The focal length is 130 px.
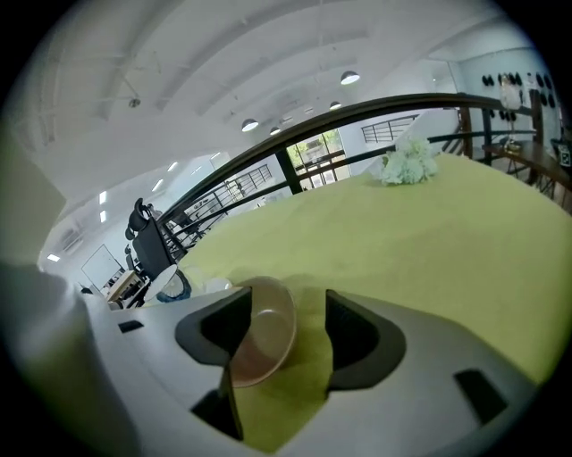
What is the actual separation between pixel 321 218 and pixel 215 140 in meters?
5.048

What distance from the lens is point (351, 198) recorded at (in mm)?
320

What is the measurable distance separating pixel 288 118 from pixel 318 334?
20.889 ft

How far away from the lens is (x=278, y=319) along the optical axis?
5.02 inches

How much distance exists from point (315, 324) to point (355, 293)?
0.188 ft

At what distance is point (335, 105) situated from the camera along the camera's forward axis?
412.6 centimetres

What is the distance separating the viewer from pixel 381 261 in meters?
0.151

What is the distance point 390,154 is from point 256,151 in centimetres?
53.9

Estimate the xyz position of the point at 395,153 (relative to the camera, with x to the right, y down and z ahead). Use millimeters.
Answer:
(261, -174, 251)

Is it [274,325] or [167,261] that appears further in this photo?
[167,261]

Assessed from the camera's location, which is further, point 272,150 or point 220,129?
point 220,129

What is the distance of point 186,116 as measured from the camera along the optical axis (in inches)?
100.78

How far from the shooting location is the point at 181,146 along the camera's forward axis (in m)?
2.667

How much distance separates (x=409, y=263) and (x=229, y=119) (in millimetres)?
5702

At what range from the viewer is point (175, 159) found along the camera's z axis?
2.558m

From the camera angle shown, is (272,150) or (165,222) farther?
(165,222)

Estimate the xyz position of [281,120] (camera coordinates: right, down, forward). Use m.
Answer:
(-0.263, -4.316, 4.710)

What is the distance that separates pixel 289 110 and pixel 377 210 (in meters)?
6.112

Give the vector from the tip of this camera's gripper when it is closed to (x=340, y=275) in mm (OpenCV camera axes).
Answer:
(76, 14, 59)

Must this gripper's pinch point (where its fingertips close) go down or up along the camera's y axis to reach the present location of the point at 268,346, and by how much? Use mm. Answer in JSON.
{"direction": "down", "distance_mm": 74}

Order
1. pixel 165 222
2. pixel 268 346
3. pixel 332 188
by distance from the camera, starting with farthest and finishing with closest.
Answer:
pixel 165 222, pixel 332 188, pixel 268 346

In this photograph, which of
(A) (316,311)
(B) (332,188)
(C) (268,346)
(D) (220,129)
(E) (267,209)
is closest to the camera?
(C) (268,346)

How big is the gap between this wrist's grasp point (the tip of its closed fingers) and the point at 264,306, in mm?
53

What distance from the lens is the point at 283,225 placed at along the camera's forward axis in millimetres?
355

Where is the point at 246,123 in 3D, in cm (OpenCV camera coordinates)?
(-112.8, -277.7, 309.0)

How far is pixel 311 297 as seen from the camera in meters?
0.156

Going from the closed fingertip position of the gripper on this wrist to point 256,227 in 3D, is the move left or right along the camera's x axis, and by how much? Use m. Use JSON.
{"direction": "left", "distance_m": 0.091}
